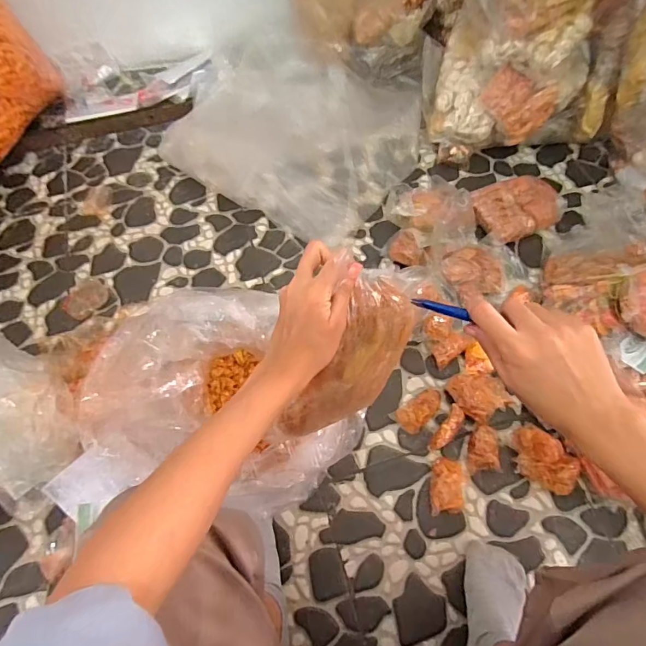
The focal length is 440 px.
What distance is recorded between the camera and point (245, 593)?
14.65 inches

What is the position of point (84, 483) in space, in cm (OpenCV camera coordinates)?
(-35.6, 23.9, 65.3)

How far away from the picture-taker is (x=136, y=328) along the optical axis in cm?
67.4

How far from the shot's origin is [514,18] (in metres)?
0.827

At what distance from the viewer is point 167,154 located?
40.90 inches

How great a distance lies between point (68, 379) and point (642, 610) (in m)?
0.785

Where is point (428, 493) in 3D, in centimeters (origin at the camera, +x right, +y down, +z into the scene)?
(16.9, 27.2, 69.9)

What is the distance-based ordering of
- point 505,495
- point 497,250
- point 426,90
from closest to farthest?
point 505,495 < point 497,250 < point 426,90

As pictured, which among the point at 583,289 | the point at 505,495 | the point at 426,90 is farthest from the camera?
the point at 426,90

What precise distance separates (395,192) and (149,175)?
60.3 centimetres

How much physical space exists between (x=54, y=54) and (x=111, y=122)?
286 mm

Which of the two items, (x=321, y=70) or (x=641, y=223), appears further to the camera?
(x=321, y=70)

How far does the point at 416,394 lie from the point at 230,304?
1.180 feet

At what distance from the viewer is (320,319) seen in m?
0.360

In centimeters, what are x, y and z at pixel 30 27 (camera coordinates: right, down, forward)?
(-74.8, -75.7, 112.1)

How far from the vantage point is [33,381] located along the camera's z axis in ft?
2.020

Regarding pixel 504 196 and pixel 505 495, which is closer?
pixel 505 495

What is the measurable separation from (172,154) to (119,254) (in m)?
0.272

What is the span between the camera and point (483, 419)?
0.732 metres

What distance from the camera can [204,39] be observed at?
1146 millimetres

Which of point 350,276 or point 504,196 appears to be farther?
point 504,196

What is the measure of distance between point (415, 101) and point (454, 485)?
0.833 meters

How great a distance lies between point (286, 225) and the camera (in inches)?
37.79
